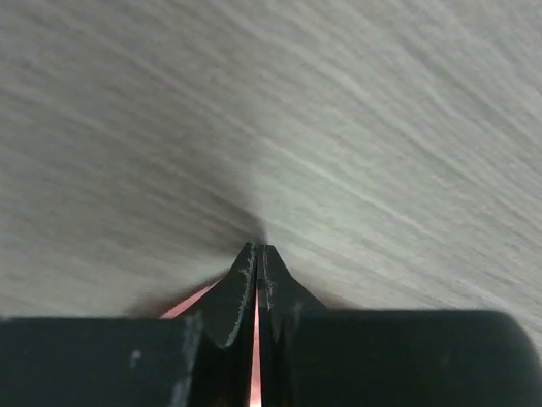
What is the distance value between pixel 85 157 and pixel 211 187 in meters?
0.040

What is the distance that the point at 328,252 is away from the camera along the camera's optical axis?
0.163 meters

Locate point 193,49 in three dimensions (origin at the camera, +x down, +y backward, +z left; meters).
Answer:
(-0.046, -0.119, 0.023)

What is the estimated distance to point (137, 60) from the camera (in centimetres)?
11.6

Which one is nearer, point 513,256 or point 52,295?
point 52,295

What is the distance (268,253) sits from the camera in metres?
0.125

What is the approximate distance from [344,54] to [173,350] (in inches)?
4.71

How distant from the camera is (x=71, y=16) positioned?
0.107m

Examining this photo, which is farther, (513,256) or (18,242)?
(513,256)

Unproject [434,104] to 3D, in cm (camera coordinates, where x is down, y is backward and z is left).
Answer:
(-3.6, -14.7, -5.9)

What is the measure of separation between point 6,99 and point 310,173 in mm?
96

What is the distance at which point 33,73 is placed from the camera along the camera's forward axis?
11.1 centimetres

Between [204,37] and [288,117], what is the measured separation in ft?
0.119

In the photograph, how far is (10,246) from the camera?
129mm

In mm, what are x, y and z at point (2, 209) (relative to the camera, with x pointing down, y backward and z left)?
(2, -124, 83)

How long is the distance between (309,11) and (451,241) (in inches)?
4.51

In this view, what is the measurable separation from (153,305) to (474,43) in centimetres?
14.9

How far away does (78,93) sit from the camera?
11.6 cm

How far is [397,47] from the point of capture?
0.134 meters

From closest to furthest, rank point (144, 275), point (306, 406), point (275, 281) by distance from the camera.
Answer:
point (306, 406)
point (275, 281)
point (144, 275)

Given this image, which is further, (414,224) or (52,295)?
(414,224)

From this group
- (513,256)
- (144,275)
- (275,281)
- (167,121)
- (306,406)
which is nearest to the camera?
(306,406)

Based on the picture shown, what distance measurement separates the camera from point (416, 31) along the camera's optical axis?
133 mm
